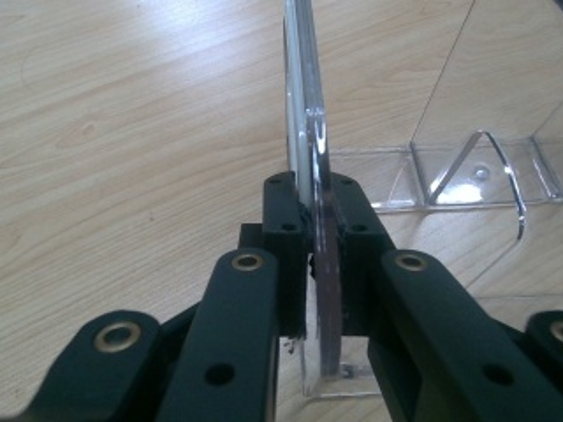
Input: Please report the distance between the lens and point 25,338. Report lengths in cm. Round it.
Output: Around 19 cm
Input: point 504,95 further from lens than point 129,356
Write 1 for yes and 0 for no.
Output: 1
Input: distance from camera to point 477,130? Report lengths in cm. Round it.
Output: Around 25 cm
